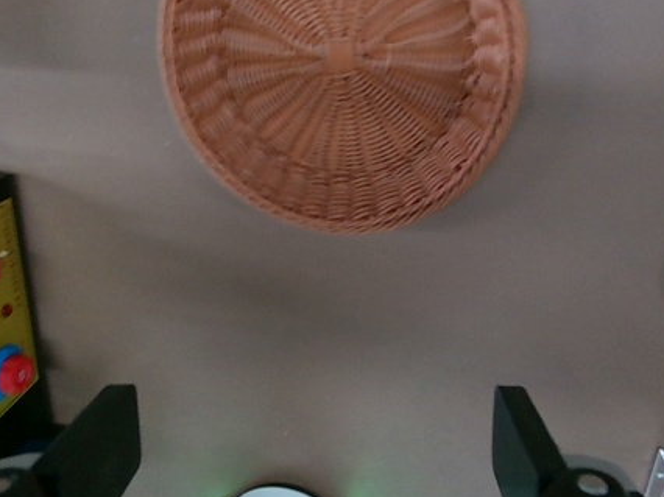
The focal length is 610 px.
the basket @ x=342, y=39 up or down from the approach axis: up
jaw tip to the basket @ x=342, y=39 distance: 39.8 cm
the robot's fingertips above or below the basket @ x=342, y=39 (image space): below
